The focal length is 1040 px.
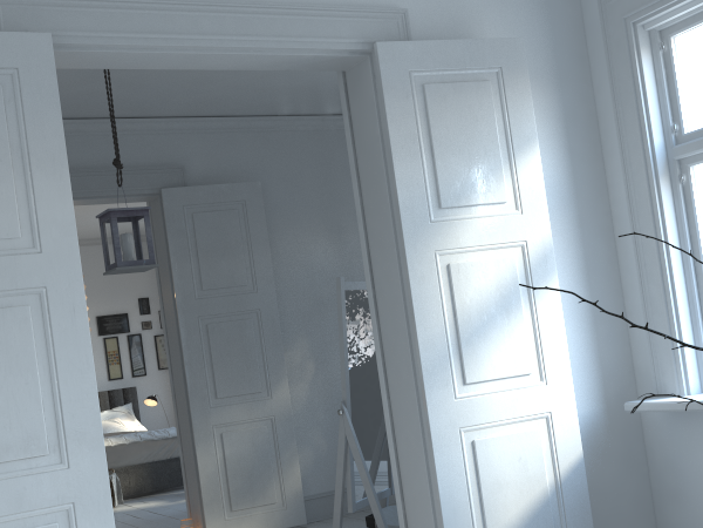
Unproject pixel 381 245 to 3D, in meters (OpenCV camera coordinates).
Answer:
(0.12, -0.07, 4.32)

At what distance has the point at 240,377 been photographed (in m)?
6.89

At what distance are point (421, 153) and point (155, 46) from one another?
1.11 m

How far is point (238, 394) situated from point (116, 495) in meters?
3.22

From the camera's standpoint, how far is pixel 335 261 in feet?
24.5

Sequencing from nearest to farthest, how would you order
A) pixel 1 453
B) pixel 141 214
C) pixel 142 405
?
1. pixel 1 453
2. pixel 141 214
3. pixel 142 405

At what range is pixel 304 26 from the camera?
4.12 meters

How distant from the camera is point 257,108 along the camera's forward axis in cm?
702

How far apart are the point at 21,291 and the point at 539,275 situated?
2.05 meters

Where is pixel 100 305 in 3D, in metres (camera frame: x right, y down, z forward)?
(-2.93, 0.49, 12.28)

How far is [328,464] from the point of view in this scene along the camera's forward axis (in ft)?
23.7

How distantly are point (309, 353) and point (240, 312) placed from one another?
632 mm

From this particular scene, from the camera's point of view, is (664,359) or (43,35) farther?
(664,359)

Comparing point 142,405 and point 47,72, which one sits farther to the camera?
point 142,405

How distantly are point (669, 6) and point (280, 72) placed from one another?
2.60 m

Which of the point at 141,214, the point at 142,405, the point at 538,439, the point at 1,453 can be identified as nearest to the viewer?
the point at 1,453

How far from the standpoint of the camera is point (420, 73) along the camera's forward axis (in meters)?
4.25

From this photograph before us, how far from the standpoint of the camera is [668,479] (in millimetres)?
4526

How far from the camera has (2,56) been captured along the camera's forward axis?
11.6 feet

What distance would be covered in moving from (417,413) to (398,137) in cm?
111

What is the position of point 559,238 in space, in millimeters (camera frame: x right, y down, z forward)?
(922, -112, 4579)

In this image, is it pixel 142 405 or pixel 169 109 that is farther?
pixel 142 405

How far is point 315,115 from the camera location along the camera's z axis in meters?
7.45
